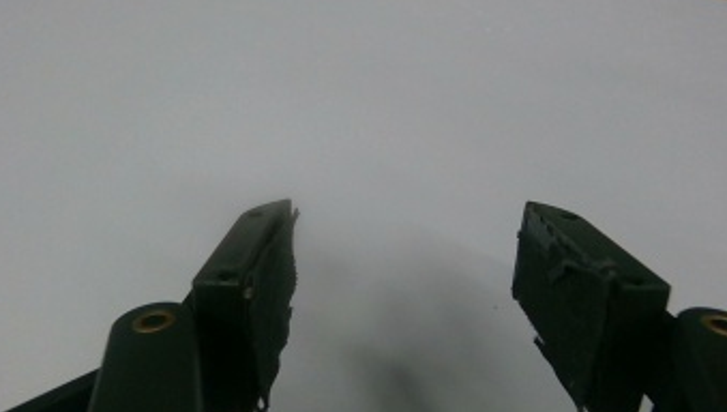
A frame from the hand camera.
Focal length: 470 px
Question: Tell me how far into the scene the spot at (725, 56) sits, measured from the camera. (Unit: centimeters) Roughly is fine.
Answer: 23 centimetres

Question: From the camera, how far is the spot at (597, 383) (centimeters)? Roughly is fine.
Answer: 7 centimetres

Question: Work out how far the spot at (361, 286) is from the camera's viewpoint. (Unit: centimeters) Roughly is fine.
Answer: 15 centimetres

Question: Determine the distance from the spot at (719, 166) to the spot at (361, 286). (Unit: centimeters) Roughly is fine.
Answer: 15 centimetres

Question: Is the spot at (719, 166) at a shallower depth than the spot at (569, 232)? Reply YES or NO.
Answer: NO

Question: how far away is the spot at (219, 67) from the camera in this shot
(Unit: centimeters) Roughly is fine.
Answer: 21 centimetres

